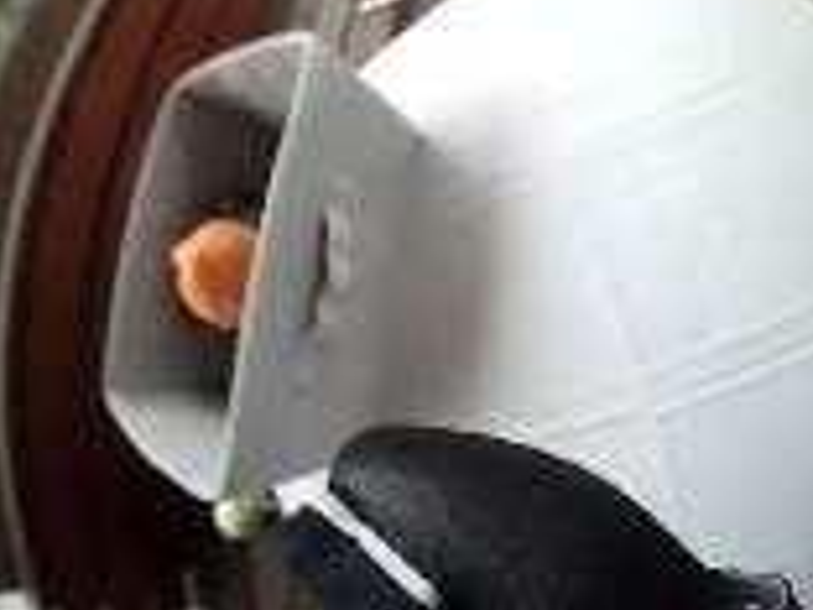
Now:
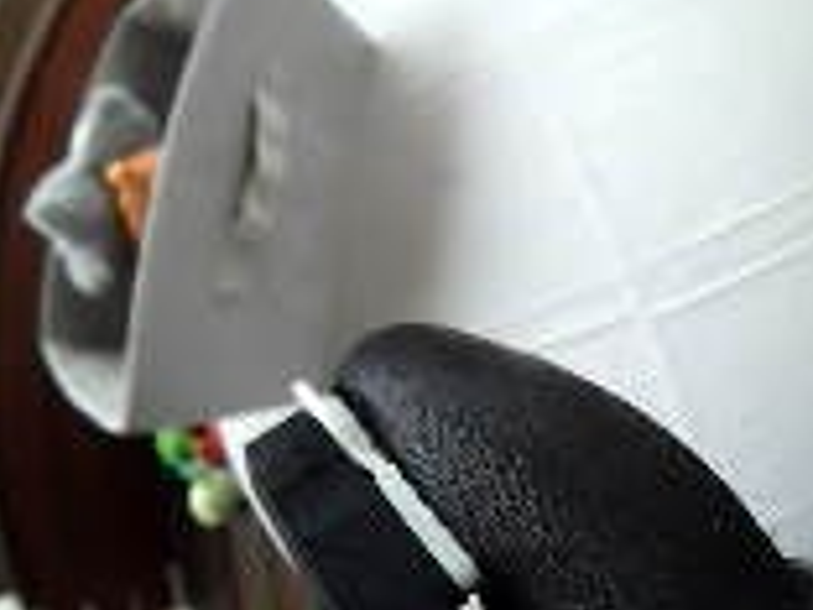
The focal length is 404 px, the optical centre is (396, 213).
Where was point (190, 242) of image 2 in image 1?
[274, 347]
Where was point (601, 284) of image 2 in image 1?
[614, 383]
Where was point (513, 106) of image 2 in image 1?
[550, 218]
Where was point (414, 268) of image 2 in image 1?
[455, 352]
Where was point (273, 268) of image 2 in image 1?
[337, 355]
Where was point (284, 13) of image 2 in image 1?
[349, 132]
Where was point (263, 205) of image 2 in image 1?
[332, 310]
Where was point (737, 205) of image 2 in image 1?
[734, 324]
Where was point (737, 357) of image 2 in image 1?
[718, 448]
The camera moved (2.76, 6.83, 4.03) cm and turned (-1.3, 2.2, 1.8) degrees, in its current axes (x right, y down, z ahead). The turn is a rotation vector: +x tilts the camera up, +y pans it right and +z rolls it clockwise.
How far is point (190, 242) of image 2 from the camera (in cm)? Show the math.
In image 1: (274, 347)
Lens distortion: too large to triangulate
Depth ≈ 20.7 cm
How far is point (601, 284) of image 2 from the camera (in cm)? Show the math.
In image 1: (614, 383)
Lens distortion: too large to triangulate
Depth ≈ 21.7 cm
